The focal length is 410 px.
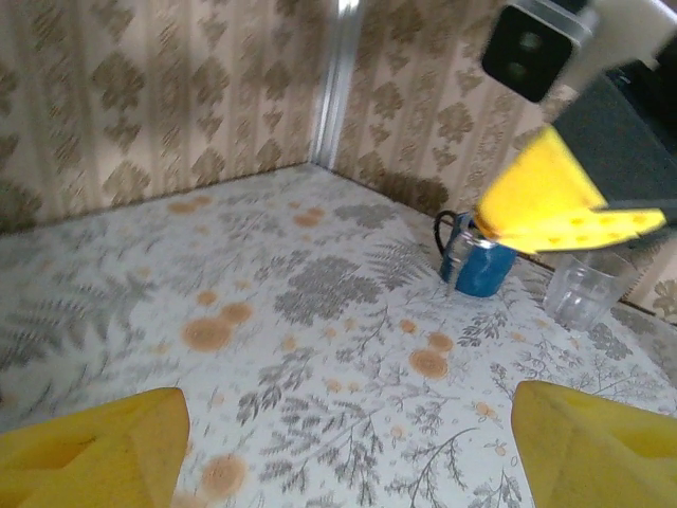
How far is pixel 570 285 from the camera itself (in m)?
0.508

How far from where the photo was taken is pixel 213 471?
28.2cm

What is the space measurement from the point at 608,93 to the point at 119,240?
19.92 inches

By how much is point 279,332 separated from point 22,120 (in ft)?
1.192

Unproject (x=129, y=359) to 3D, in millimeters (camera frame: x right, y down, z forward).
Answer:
(-181, 89, 349)

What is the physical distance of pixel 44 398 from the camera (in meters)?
0.304

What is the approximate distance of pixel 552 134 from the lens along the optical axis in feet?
0.472

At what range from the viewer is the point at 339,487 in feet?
0.953

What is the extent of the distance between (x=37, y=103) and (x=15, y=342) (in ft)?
0.883

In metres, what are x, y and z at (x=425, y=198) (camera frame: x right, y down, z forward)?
(0.163, -0.110, 0.806)

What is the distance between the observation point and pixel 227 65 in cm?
62.5

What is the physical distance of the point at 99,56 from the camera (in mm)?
478

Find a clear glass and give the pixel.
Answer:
(582, 290)

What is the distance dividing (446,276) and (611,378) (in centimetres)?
21.6

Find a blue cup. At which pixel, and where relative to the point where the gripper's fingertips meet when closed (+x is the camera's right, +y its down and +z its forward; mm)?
[481, 270], offset (172, -15, 420)

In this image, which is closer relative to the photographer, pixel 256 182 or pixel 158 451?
pixel 158 451

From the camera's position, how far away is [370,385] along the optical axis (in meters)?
0.377

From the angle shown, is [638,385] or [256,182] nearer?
[638,385]

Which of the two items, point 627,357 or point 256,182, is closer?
point 627,357
